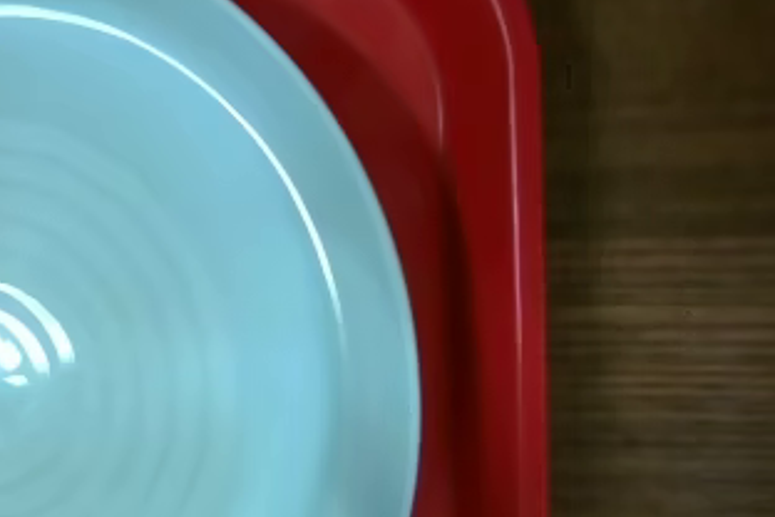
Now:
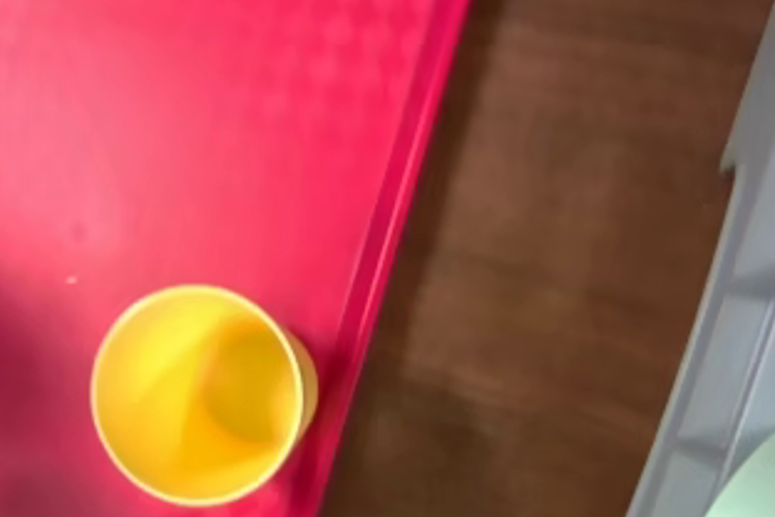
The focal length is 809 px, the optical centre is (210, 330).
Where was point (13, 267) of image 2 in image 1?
out of view
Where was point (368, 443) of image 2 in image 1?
out of view
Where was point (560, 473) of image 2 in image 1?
out of view
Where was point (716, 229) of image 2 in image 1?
out of view
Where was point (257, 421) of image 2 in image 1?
out of view
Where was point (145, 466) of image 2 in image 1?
out of view
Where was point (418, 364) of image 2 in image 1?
out of view
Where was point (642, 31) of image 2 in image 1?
out of view
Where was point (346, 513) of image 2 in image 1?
out of view
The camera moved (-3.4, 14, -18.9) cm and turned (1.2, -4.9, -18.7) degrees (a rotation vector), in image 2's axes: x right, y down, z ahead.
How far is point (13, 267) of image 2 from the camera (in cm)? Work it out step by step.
Match in image 1: out of view, so can't triangulate
Depth ≈ 40.4 cm
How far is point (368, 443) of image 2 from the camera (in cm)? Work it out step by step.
Match in image 1: out of view, so can't triangulate
Depth ≈ 34.4 cm
